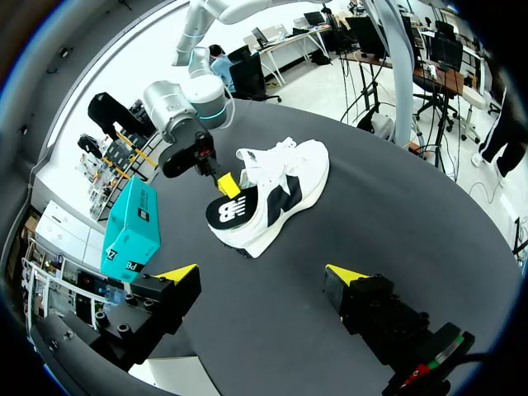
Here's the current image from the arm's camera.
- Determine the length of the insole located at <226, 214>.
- 3.5 inches
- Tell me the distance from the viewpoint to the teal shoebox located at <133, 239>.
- 17.7 inches
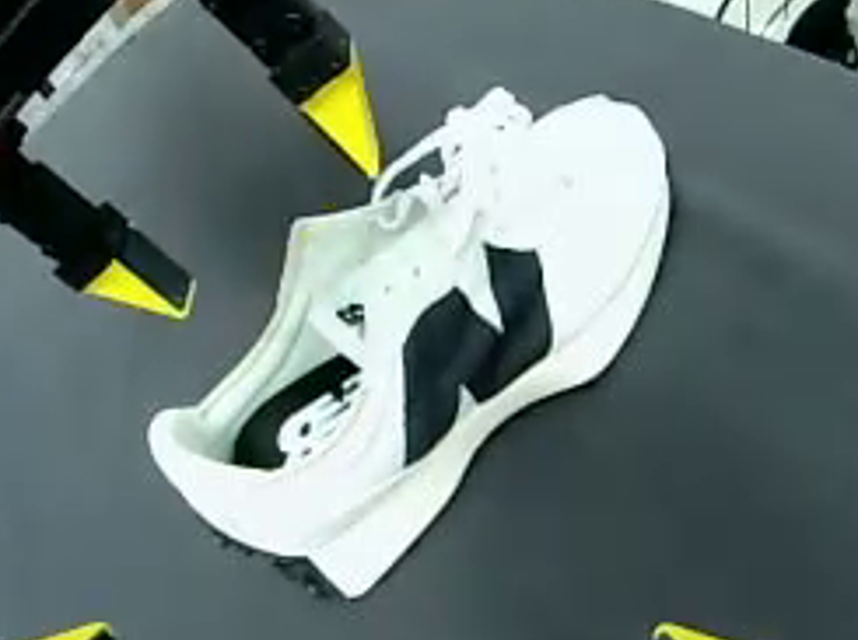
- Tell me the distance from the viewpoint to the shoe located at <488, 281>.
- 12.3 inches
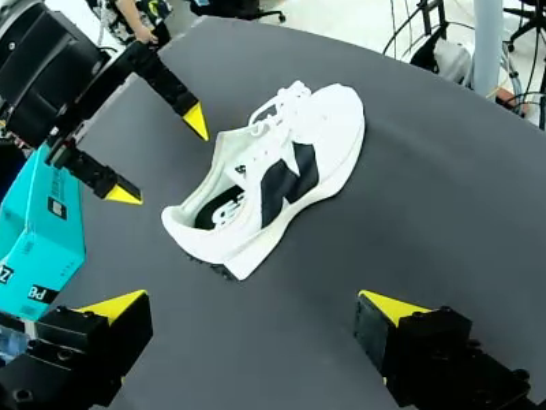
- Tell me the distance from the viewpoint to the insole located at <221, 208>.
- 13.6 inches
